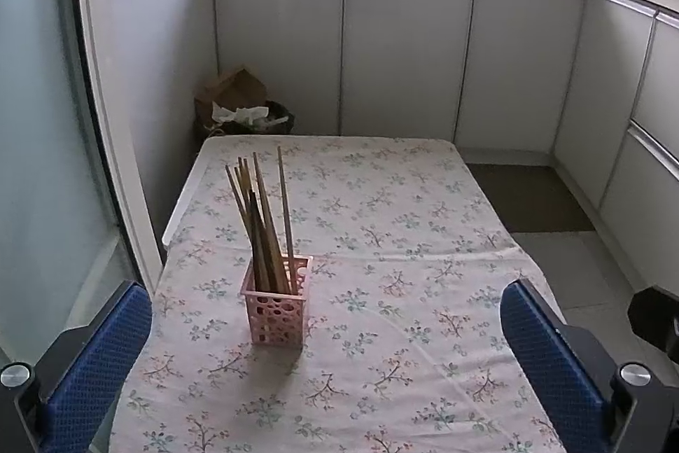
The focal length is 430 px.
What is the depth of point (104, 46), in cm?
43.3
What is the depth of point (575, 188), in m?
1.342
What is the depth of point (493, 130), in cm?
144.0
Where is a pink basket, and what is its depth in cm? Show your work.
Pixel: (276, 316)
Opposite edges: (244, 298), (306, 303)
Size in pixels = √((306 − 244)² + (303 − 298)²) = 62 px
Physical size ≈ 7.3 cm
Distance from the camera = focal length × physical size ÷ size in pixels = 430 × 7.3 ÷ 62 = 50.6 cm
